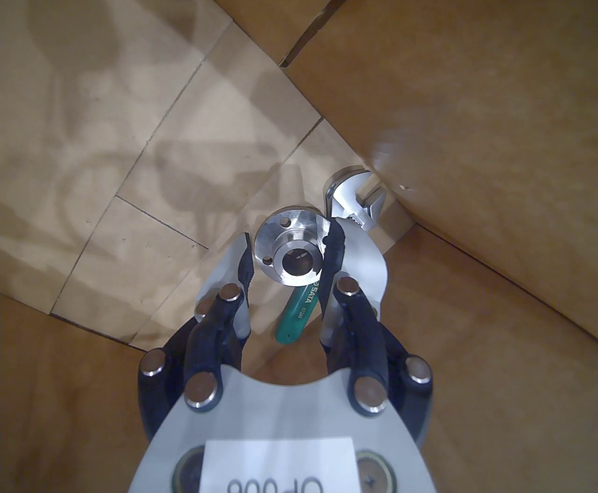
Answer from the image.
Query: If you measured straight from the spot at (111, 131) to the flange at (274, 234) with a ruler, what would you get in cm? No need to be exact.
Result: 10
Query: Estimate how far the spot at (427, 134) lies from the spot at (93, 265) in the physical scene. Give it in cm. No need to be exact.
Result: 20
Query: Quick one: depth of the flange at (274, 234) in cm? No need to be exact.
Result: 14
Query: How far into the scene is the spot at (202, 158), counting from the camera in cm? No need to be exact.
Result: 13
Query: So how far is the spot at (332, 178) from the spot at (202, 158) in cm? No need to be exact.
Result: 8
